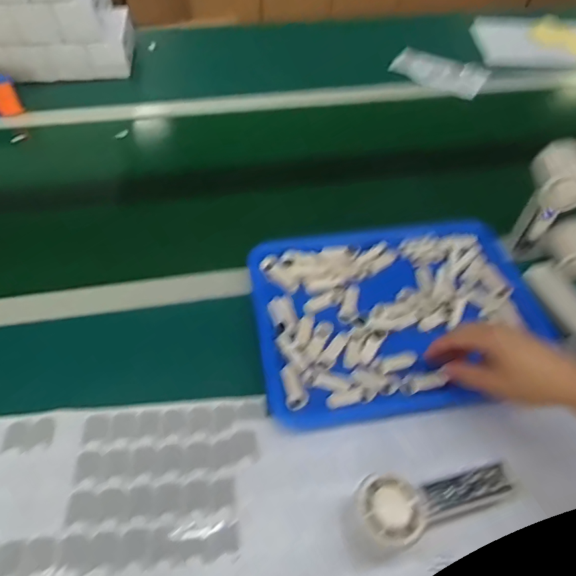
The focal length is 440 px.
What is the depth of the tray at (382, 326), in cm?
54.0
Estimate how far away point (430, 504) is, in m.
0.37
